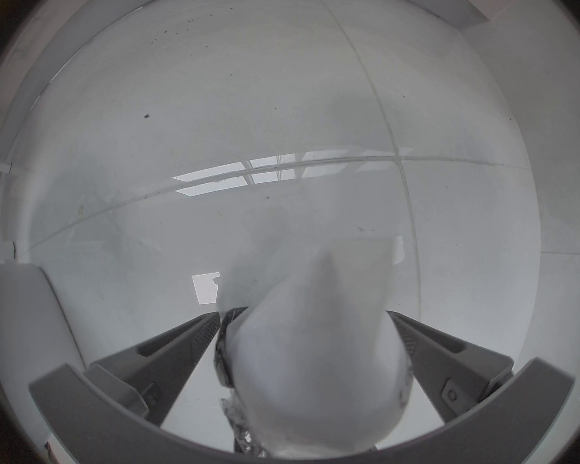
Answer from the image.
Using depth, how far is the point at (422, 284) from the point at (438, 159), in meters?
Approximately 0.123 meters.

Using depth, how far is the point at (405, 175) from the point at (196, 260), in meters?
Approximately 0.183 meters.

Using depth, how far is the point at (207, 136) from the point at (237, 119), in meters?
Approximately 0.026 meters.

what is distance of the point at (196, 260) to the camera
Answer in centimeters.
11.5 centimeters, roughly.

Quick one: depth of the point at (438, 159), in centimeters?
That's 12.5 centimeters.

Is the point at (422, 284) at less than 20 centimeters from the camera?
yes

